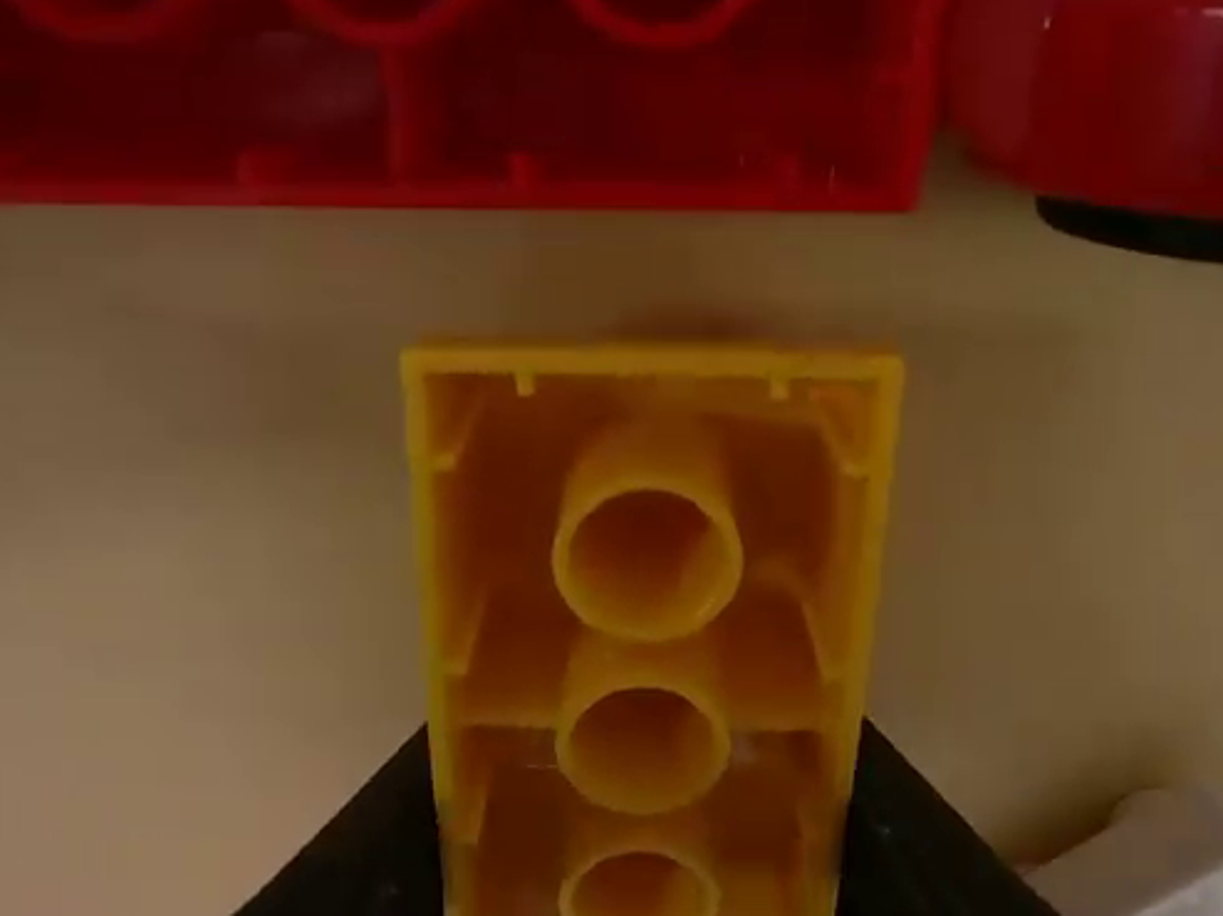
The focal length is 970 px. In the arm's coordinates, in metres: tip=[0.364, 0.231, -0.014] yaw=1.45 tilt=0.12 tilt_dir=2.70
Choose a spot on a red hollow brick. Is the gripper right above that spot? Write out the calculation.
Red hollow brick: at (394, 85)
Spot straight below the gripper: (642, 763)
Error right in the picture ≈ -0.015 m
Error up in the picture ≈ 0.063 m
Picture right, in the arm's axes = (cos(yaw), sin(yaw)) = (cos(1.45), sin(1.45)) = (0.121, 0.993)
Picture up, in the arm's axes = (-sin(yaw), cos(yaw)) = (-0.993, 0.121)
Move = error right · picture right + error up · picture up = -0.015 · (0.121, 0.993) + 0.063 · (-0.993, 0.121) = (-0.064, -0.007) m
Goal = tip + move = (0.364, 0.231) + (-0.064, -0.007) = (0.300, 0.224) m
Distance to move = √((-0.064)² + (-0.007)²) = 0.064 m
Lined up (within 0.02 m)? 0.064 ≥ 0.02, so no
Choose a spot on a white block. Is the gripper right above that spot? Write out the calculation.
White block: at (1214, 914)
Spot straight below the gripper: (642, 763)
Error right in the picture ≈ 0.058 m
Error up in the picture ≈ -0.017 m
Picture right, in the arm's axes = (cos(yaw), sin(yaw)) = (cos(1.45), sin(1.45)) = (0.121, 0.993)
Picture up, in the arm's axes = (-sin(yaw), cos(yaw)) = (-0.993, 0.121)
Move = error right · picture right + error up · picture up = 0.058 · (0.121, 0.993) + (-0.017) · (-0.993, 0.121) = (0.024, 0.056) m
Goal = tip + move = (0.364, 0.231) + (0.024, 0.056) = (0.388, 0.287) m
Distance to move = √(0.024² + 0.056²) = 0.061 m
Lined up (within 0.02 m)? 0.061 ≥ 0.02, so no
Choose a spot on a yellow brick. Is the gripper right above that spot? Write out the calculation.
Yellow brick: at (788, 677)
Spot straight below the gripper: (642, 763)
Error right in the picture ≈ 0.011 m
Error up in the picture ≈ 0.019 m
Picture right, in the arm's axes = (cos(yaw), sin(yaw)) = (cos(1.45), sin(1.45)) = (0.121, 0.993)
Picture up, in the arm's axes = (-sin(yaw), cos(yaw)) = (-0.993, 0.121)
Move = error right · picture right + error up · picture up = 0.011 · (0.121, 0.993) + 0.019 · (-0.993, 0.121) = (-0.018, 0.013) m
Goal = tip + move = (0.364, 0.231) + (-0.018, 0.013) = (0.346, 0.244) m
Distance to move = √((-0.018)² + 0.013²) = 0.022 m
Lined up (within 0.02 m)? 0.022 ≥ 0.02, so no
